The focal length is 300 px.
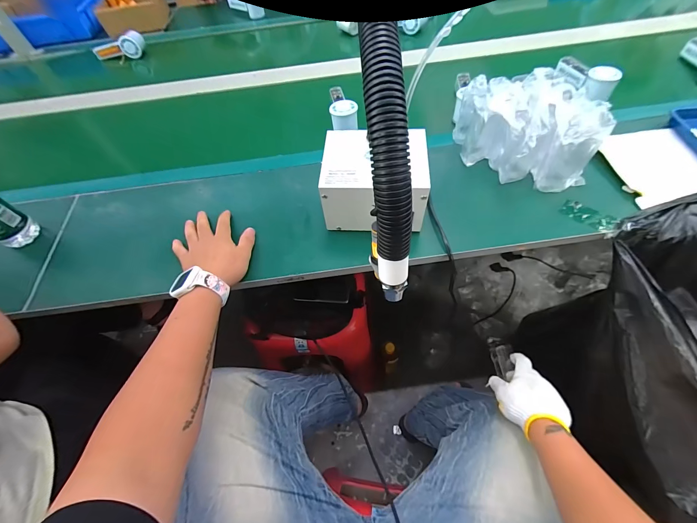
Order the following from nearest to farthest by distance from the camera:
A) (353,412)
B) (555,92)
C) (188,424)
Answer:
(188,424), (555,92), (353,412)

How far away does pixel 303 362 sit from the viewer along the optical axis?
885 millimetres

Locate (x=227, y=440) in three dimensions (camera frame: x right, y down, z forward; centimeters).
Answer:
(-18.3, 26.9, 45.2)

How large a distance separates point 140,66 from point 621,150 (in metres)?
1.43

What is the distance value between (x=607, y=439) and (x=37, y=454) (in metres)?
0.97

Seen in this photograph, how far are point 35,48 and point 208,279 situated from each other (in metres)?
1.54

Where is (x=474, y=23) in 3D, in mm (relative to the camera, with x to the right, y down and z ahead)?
(453, -858, 1082)

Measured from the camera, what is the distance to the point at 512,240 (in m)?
0.53

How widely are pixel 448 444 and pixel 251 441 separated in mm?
355

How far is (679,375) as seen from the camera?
1.450ft

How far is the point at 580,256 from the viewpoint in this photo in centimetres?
113.6

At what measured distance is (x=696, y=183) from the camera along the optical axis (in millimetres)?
522

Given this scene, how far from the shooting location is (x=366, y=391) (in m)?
1.03

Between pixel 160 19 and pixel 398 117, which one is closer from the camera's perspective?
pixel 398 117

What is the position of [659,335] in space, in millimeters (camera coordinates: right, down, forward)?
(461, 109, 444)

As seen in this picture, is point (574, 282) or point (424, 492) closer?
point (424, 492)

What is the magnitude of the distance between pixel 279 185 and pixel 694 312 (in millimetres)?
958

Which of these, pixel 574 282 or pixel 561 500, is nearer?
pixel 561 500

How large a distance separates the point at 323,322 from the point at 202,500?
36.8cm

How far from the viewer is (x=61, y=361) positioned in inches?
25.94

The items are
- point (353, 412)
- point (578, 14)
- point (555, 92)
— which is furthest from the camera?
point (578, 14)

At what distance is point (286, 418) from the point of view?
0.54m

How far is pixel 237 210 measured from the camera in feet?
1.80
